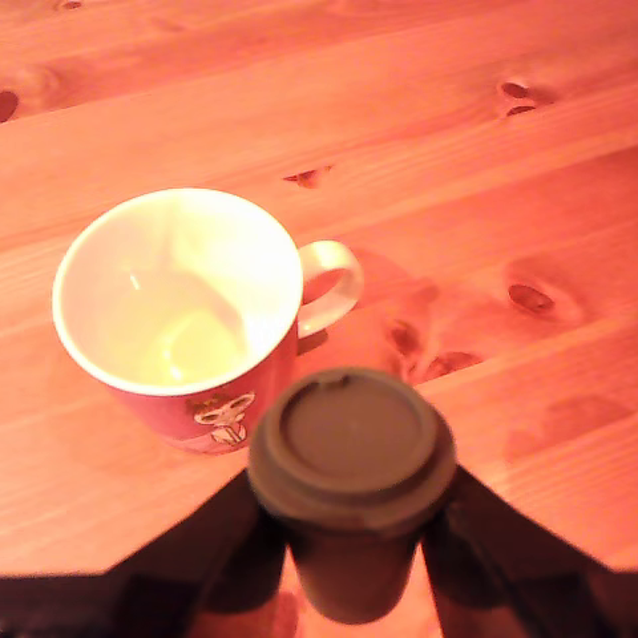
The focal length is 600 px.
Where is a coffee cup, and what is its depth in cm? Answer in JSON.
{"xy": [182, 299], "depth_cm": 26.5}
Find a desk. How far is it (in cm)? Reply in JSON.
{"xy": [561, 174], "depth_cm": 33.8}
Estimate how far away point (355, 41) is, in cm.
39.0
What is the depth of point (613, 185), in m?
0.334
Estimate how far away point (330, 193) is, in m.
0.328
